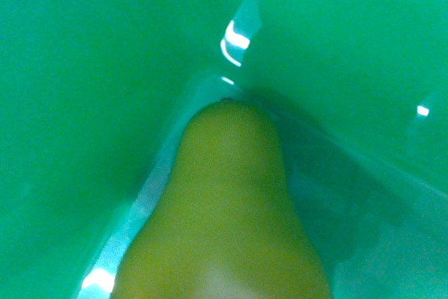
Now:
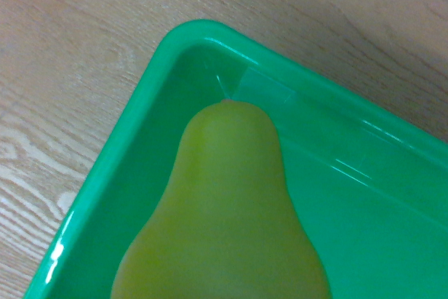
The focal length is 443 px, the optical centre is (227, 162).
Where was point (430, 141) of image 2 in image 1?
out of view
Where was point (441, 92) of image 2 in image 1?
out of view
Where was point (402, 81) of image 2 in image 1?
out of view
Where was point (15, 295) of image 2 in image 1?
out of view
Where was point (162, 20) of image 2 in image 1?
out of view
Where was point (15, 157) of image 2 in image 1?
out of view
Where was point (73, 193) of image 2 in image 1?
out of view
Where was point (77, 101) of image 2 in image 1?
out of view
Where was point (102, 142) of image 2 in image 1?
out of view
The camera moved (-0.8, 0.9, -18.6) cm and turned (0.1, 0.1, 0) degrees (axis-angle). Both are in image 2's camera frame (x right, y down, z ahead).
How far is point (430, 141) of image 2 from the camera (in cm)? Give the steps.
Match in image 1: out of view, so can't triangulate
Depth by eye ≈ 22.2 cm
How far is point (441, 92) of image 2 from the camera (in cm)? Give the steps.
Match in image 1: out of view, so can't triangulate
Depth by eye ≈ 34.5 cm
